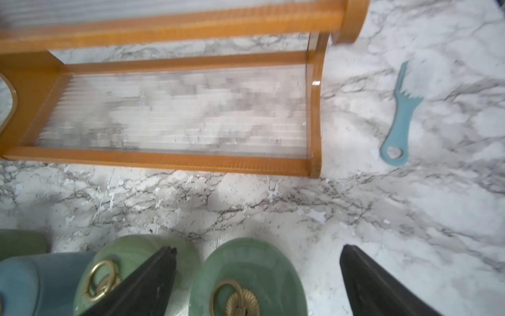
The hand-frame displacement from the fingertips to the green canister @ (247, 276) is 0.9 centimetres to the left, 2.9 centimetres down and 0.9 centimetres forward.
